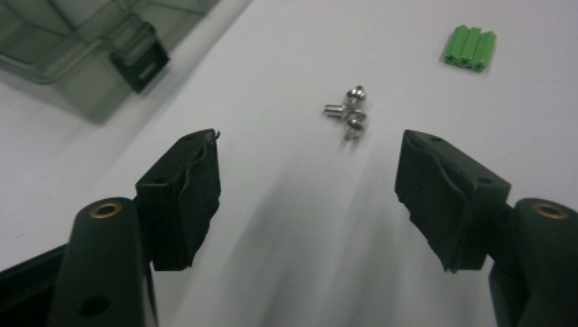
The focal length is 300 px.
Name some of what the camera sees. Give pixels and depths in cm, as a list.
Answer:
- screws (349, 112): 13.6 cm

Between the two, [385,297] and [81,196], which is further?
[81,196]

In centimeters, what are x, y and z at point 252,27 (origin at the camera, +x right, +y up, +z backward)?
(-2.2, 8.3, -17.9)

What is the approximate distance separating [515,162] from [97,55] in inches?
7.26

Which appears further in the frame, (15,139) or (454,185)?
(15,139)

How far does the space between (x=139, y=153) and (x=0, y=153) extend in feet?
0.25

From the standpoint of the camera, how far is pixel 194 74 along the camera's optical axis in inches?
6.47

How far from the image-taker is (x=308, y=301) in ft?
0.33

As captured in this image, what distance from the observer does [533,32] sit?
0.502ft

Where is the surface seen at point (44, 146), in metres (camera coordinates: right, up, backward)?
(-0.125, 0.009, -0.150)

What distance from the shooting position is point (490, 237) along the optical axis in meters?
0.07

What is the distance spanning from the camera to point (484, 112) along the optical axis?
0.432 ft

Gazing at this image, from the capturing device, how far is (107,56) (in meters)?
0.14

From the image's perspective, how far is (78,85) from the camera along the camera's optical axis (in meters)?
0.13

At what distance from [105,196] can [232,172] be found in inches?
2.27

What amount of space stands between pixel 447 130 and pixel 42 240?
0.589 ft

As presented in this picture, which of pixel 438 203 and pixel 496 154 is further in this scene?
pixel 496 154

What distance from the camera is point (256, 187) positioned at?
125 millimetres
